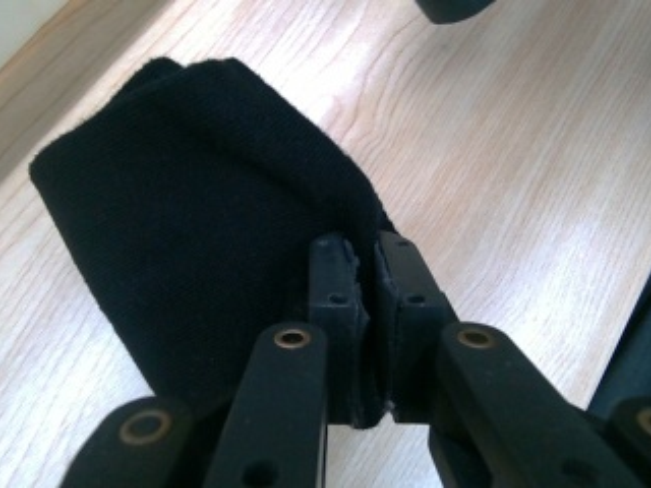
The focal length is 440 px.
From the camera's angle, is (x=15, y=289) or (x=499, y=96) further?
(x=499, y=96)

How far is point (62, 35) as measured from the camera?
14.2 cm

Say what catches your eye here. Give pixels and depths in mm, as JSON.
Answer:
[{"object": "cloth", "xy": [188, 204], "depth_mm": 98}]

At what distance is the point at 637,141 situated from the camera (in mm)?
174

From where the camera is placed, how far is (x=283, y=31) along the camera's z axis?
15.6 cm

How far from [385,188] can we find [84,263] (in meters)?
0.10

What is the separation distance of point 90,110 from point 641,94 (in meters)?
0.21

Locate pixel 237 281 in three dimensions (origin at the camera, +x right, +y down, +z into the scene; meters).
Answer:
(-0.020, 0.009, 0.101)

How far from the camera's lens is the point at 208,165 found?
97 millimetres

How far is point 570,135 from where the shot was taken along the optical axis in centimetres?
16.9

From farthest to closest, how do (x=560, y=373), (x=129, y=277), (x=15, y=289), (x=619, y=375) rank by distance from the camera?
(x=619, y=375) > (x=560, y=373) > (x=15, y=289) > (x=129, y=277)

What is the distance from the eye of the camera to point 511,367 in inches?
2.52

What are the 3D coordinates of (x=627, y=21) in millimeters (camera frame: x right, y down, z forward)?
(124, -91, 183)

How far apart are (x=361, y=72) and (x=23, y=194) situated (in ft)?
0.39

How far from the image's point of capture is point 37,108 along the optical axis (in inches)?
5.39

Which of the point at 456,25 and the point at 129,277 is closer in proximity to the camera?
the point at 129,277

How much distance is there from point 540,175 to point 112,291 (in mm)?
147

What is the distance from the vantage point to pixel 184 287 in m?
0.10
